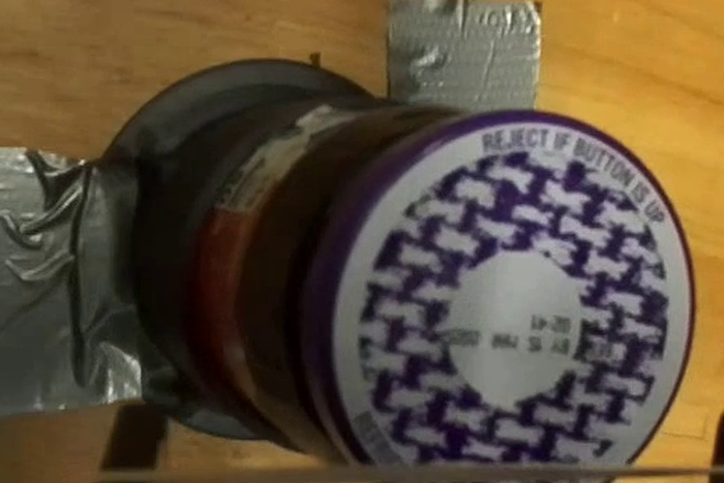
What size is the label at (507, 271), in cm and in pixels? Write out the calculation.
True span ≈ 5.7 cm
Opposite edges: (507, 113), (507, 462)
Span in the image = 462 - 113 = 349 px
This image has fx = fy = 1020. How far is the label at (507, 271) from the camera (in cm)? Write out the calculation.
Depth = focal length · true span / span in the image = 1020 · 5.7 / 349 = 16.7 cm
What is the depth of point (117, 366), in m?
0.272
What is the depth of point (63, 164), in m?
0.264
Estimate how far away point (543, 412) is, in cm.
16.9
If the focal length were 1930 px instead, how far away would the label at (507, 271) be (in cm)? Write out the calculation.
Depth = focal length · true span / span in the image = 1930 · 5.7 / 349 = 31.5 cm
